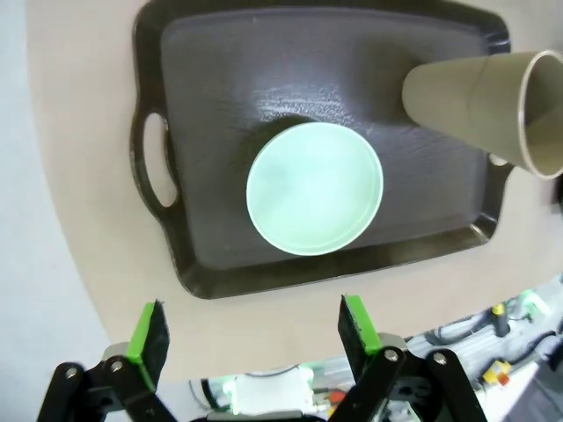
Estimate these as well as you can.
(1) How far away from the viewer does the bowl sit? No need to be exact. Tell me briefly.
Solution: 280 millimetres.
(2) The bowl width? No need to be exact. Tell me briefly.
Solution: About 116 millimetres, judging by the image.
